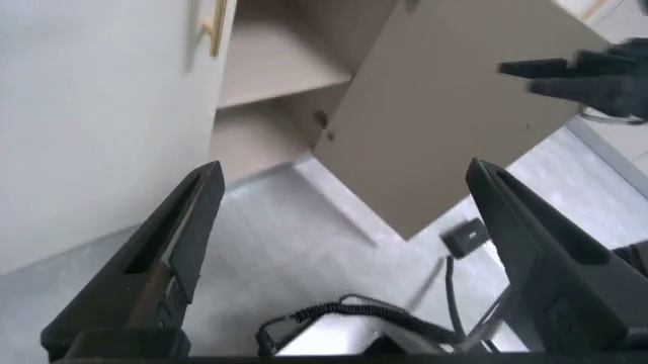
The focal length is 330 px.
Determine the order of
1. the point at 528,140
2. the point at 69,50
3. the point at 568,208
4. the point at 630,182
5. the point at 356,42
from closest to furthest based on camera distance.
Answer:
the point at 69,50, the point at 528,140, the point at 356,42, the point at 568,208, the point at 630,182

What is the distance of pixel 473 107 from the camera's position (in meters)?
0.670

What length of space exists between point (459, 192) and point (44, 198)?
31.38 inches

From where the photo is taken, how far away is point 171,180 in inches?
26.26

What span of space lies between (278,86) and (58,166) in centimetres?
41.5

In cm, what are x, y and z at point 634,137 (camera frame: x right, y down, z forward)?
(192.6, -29.7, 202.4)

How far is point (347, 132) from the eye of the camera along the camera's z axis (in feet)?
3.016

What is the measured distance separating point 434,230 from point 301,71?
2.546ft

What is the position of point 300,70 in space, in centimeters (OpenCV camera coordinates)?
(-5.5, -26.7, 76.7)

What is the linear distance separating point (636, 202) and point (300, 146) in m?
2.320

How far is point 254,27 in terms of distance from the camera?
2.582ft

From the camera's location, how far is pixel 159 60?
16.19 inches

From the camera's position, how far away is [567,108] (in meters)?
0.567

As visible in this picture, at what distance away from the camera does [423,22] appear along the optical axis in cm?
65.5

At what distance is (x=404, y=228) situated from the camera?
93.7cm

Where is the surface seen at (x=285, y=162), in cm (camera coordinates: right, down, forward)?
(-11.5, -6.8, 98.1)

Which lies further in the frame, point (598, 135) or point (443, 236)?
point (598, 135)

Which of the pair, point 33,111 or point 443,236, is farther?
point 443,236

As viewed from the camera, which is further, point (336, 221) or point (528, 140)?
point (336, 221)

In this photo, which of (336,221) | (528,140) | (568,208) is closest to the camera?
(528,140)

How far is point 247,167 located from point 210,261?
268 millimetres

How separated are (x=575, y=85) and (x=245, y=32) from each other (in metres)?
0.667

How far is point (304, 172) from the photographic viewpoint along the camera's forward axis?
44.41 inches
